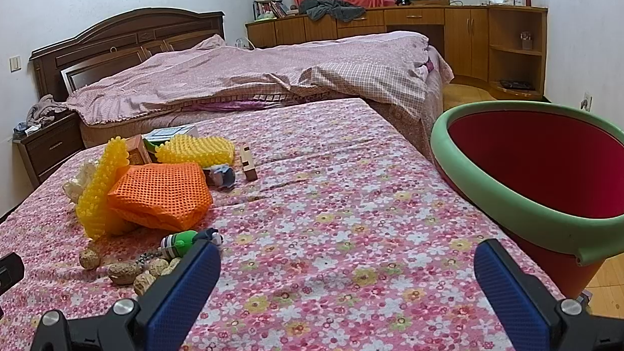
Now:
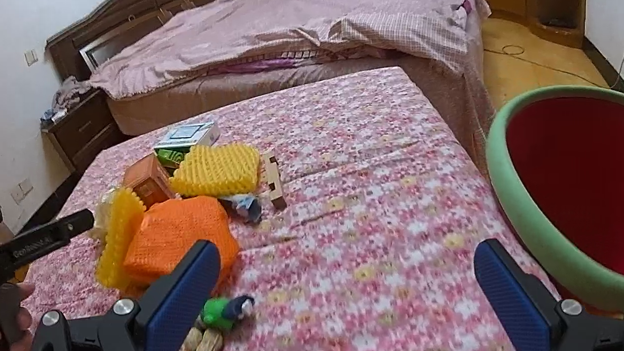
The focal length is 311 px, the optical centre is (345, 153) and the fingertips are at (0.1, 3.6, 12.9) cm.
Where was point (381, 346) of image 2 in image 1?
[340, 264]
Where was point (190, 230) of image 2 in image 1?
[174, 179]
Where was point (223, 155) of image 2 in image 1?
[202, 140]
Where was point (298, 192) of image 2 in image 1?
[268, 169]
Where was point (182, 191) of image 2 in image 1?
[165, 159]
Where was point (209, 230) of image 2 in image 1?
[191, 180]
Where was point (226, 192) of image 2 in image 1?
[205, 164]
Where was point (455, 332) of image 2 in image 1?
[408, 253]
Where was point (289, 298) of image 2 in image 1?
[255, 238]
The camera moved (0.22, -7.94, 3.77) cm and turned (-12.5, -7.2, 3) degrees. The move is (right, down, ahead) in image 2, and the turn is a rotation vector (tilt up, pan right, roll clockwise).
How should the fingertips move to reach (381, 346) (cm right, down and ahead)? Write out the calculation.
In image 1: (340, 264)
Lens distortion: too large to triangulate
Depth by eye ≈ 14.5 cm
Right of the camera ≈ 2.0 cm
Down from the camera ≈ 10.5 cm
Offset = (right, down, depth) - fingertips = (2.0, 10.5, 14.5) - (0.1, 3.6, 12.9) = (1.9, 6.9, 1.6) cm
Would closing now pinch that exact spot? no
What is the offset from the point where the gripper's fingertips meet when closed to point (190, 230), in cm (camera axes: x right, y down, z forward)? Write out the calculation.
In image 1: (174, 179)
Lens distortion: noticeable, but triangulation still works here
Without the rotation = (174, 179) rotated by (12.5, 7.2, -3) degrees = (221, 119)
Shift in y = 119 - 230 = -111 px
Pixels from centre = 119 - 153 = -34 px
Depth = (focal length · move down - pixels from centre · move ahead) / shift = (311 · (-7.94) - (-34) · 3.77) / (-111) = (-2469.34 - (-128.18)) / (-111) = -2341.16 / (-111) = 21.1 cm
Right of the camera ≈ -11.8 cm
Down from the camera ≈ 5.9 cm
Offset = (right, down, depth) - fingertips = (-11.8, 5.9, 21.1) - (0.1, 3.6, 12.9) = (-11.9, 2.3, 8.2) cm
Would closing now pinch that exact spot? no
